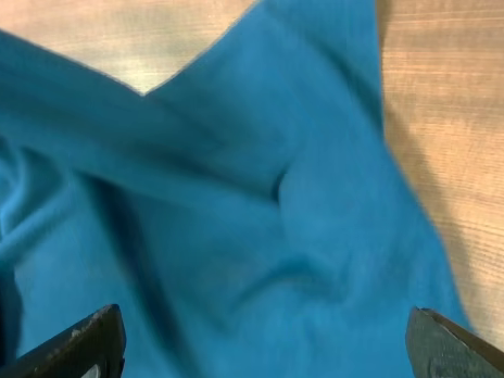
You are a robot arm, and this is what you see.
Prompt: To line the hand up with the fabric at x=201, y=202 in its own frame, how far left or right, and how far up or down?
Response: Shift 0.058 meters to the left and 0.049 meters down.

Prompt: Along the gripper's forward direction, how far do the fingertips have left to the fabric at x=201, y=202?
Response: Around 0.177 meters forward.

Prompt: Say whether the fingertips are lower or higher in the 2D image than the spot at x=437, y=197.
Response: In the 2D image, the fingertips appear lower than the spot at x=437, y=197.

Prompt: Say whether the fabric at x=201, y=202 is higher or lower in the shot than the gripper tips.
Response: The fabric at x=201, y=202 is higher in the shot.

